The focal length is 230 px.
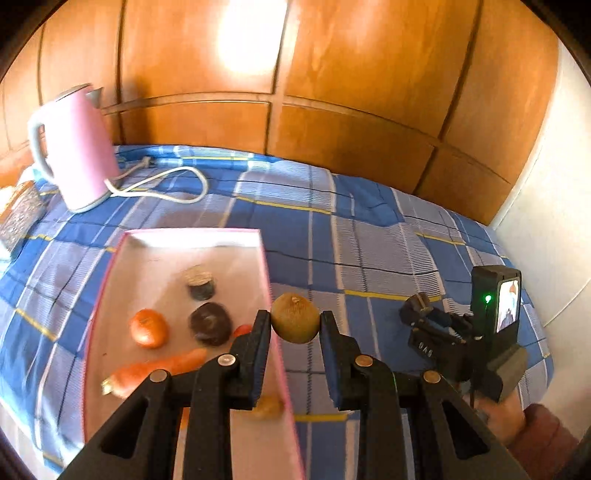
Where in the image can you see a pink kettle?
[75, 148]

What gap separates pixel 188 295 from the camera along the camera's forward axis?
233 millimetres

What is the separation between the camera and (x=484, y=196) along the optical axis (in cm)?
49.7

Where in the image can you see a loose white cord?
(205,184)

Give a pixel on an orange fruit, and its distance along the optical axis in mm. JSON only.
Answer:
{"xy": [149, 328], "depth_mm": 167}

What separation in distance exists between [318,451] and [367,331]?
148 mm

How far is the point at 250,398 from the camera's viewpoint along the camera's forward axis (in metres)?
0.063

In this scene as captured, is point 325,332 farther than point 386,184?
No

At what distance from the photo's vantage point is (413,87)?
32.3cm

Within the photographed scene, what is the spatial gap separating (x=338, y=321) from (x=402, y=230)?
0.734 feet

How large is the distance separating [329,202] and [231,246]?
19.7cm

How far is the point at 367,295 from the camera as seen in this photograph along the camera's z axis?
0.286 m

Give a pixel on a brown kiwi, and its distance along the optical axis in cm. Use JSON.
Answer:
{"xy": [296, 318], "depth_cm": 10.8}

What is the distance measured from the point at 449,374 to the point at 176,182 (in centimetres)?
49.8

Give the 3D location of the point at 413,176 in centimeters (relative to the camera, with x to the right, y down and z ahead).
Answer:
(29.9, -20.1, 48.6)

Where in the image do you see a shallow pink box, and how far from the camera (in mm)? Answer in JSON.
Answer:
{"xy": [191, 236], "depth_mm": 268}

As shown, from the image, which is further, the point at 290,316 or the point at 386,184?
the point at 386,184

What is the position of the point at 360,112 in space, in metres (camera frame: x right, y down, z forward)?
(0.139, -0.300, 0.387)

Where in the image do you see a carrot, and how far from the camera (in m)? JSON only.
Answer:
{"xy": [133, 376], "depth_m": 0.132}

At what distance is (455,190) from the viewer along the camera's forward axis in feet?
1.629

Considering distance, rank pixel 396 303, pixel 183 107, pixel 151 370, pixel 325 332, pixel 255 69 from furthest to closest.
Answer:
pixel 183 107, pixel 255 69, pixel 396 303, pixel 151 370, pixel 325 332

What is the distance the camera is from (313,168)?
17.57 inches

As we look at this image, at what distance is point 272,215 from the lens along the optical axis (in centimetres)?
35.8
